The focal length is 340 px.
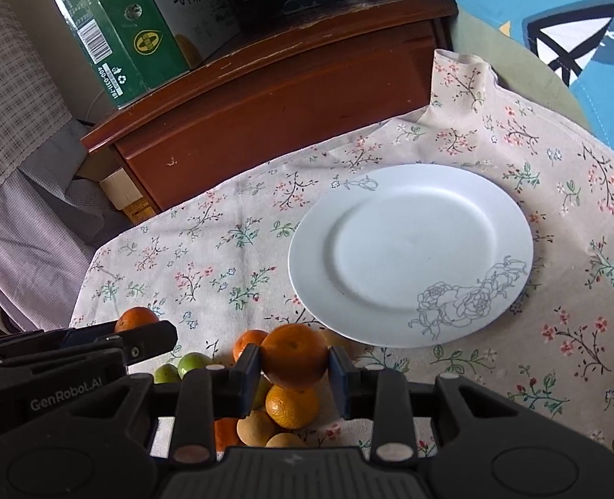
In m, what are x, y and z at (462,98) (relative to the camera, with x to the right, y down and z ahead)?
(0.180, -0.176, 0.345)

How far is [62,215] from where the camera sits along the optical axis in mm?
530

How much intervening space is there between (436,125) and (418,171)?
0.114 m

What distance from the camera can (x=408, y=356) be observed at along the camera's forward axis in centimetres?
22.2

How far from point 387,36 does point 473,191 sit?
0.687ft

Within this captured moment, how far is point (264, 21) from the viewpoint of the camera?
20.96 inches

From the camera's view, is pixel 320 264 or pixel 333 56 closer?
pixel 320 264

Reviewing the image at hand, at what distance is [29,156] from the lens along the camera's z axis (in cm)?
46.9

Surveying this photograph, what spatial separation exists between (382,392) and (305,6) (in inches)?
24.04

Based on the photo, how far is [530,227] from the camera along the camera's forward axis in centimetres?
25.7

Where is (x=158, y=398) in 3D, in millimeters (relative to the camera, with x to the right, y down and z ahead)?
(-41, 40, 82)

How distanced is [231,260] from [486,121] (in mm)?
322

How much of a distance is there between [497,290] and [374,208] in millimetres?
147

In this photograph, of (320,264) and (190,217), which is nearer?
(320,264)

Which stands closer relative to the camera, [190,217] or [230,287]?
[230,287]

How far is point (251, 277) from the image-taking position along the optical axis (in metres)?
0.329

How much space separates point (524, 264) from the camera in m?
0.220

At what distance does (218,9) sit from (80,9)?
254mm

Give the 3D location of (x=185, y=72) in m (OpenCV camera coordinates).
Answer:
(-0.135, -0.204, 0.340)

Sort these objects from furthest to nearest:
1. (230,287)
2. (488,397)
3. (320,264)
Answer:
1. (230,287)
2. (320,264)
3. (488,397)

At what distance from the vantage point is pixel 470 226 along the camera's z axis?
0.275m

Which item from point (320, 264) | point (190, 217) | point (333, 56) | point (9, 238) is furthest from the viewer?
point (9, 238)

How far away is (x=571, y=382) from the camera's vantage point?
0.527 ft
